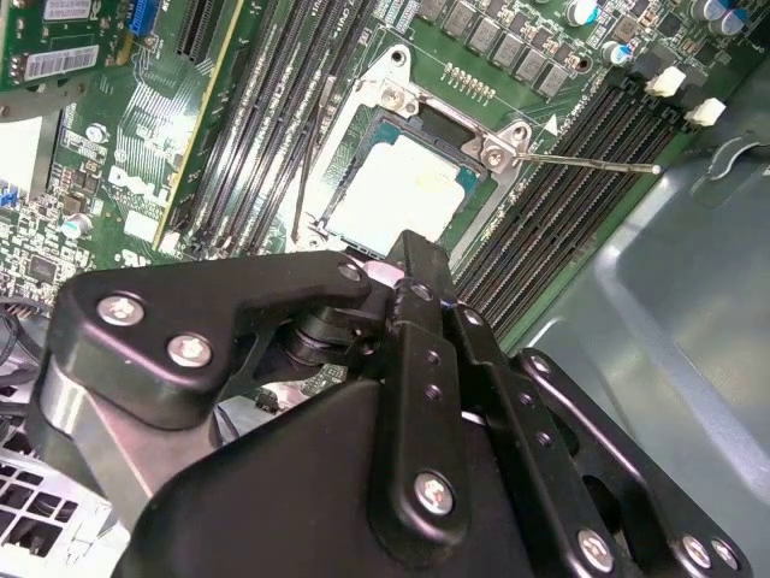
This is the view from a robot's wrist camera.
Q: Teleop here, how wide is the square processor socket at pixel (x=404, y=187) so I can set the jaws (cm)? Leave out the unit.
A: 4.4
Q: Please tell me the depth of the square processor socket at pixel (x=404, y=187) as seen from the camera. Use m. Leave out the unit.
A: 0.198
